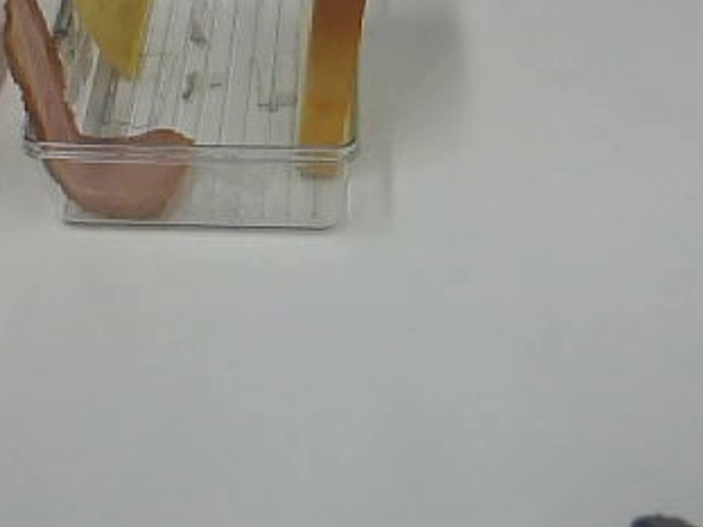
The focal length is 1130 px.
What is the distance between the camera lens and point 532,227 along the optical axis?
0.475 m

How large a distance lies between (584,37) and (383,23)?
96 mm

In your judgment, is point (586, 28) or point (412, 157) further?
point (586, 28)

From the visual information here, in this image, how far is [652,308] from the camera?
1.467 ft

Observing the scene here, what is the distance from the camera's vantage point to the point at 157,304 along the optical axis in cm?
44.1

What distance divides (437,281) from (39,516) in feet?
0.587

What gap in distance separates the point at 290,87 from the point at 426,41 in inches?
2.88

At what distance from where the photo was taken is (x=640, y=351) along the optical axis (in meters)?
0.434

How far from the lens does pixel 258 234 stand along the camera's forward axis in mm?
468

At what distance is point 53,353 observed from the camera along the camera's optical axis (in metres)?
0.423

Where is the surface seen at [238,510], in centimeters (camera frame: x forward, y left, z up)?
(38.1, 3.9, -8.4)

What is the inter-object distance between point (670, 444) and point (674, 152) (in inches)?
6.02

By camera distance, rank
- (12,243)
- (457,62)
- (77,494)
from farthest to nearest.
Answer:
(457,62), (12,243), (77,494)

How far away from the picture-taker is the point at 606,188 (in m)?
0.491

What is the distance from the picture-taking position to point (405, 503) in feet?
1.264

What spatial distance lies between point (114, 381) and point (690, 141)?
27.3cm

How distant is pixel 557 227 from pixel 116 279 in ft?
0.597

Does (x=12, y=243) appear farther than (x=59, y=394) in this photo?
Yes

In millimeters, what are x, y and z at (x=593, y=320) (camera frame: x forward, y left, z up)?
(443, -92, -22)

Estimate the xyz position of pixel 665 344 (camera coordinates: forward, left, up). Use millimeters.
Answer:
(436, -117, -31)

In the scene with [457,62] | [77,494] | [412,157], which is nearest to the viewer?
[77,494]

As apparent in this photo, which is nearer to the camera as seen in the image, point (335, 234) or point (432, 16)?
point (335, 234)

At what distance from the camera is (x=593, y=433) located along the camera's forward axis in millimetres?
408
